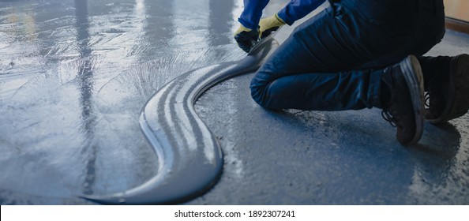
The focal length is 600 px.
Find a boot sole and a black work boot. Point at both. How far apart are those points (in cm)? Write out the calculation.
Boot sole: pixel (415, 92), depth ~ 174.4 cm
Black work boot: pixel (405, 99), depth ~ 179.1 cm
Gap across the image ~ 2.6 cm
Depth gap = 179.1 - 174.4 = 4.7 cm
Straight-line distance = sqrt(gap across the image**2 + depth gap**2) = sqrt(2.6**2 + 4.7**2) = 5.4 cm
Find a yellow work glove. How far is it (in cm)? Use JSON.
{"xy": [246, 38], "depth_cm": 260.2}
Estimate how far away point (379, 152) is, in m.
1.850
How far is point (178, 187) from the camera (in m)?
1.624
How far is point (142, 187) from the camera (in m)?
1.619
